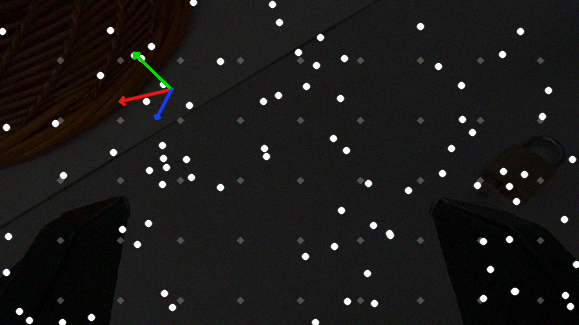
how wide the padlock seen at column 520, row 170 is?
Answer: 0.024 m.
